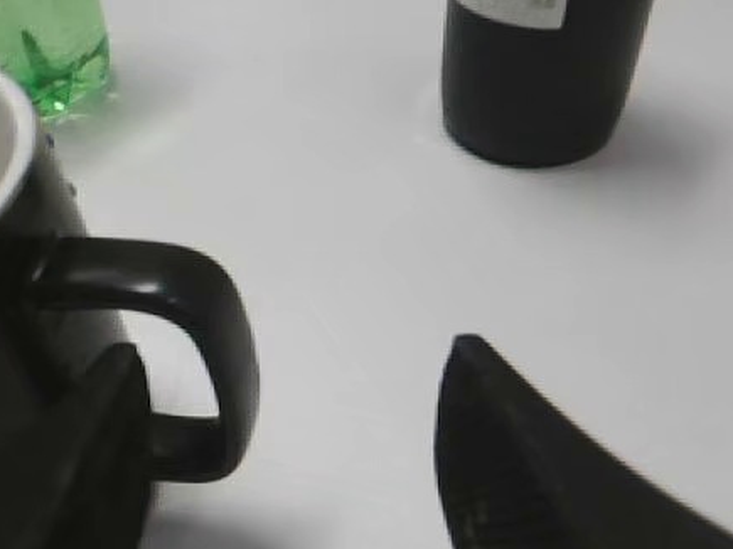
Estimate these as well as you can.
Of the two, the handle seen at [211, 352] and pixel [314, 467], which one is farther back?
Pixel [314, 467].
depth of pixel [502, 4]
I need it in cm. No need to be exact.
About 22 centimetres.
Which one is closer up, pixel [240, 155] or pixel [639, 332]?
Pixel [639, 332].
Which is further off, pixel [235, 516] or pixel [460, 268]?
Pixel [460, 268].
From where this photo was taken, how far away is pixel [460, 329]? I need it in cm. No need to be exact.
About 21 centimetres.
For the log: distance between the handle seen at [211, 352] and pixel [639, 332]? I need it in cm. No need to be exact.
About 12 centimetres.
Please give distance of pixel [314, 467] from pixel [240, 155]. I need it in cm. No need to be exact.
About 12 centimetres.
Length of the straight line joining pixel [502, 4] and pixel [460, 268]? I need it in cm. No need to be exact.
About 7 centimetres.
